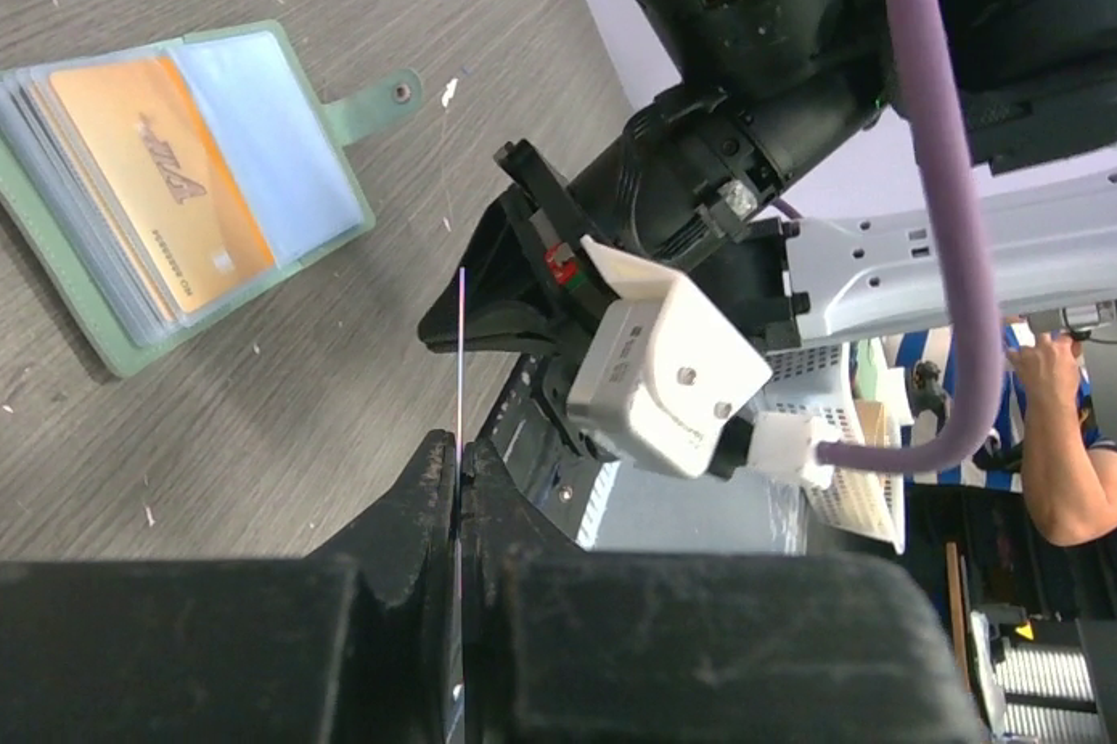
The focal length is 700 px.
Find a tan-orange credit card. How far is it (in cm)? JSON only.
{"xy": [127, 102], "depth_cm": 23.8}
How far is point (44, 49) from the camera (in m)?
0.24
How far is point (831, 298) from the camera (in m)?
0.39
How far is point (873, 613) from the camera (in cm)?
3.2
